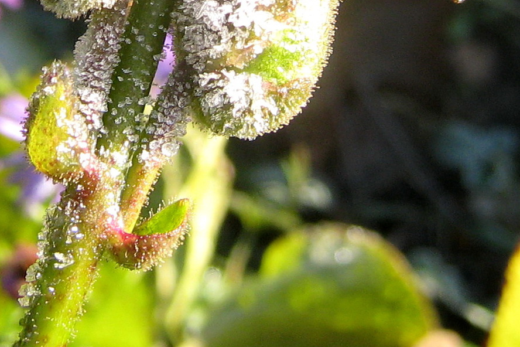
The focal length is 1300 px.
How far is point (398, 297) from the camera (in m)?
0.158
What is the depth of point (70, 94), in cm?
7.2
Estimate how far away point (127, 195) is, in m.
0.074
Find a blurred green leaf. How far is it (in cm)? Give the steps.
Location: (320, 309)
Edge pixels: (205, 342), (414, 279)
Size in pixels = sqrt((414 - 205)^2 + (342 - 279)^2) = 218 px
Real size: about 2.7 cm
Distance from the camera = focal length * real size / size in pixels = 1300 * 2.7 / 218 = 16.1 cm
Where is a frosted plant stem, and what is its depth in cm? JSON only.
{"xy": [153, 21], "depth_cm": 7.3}
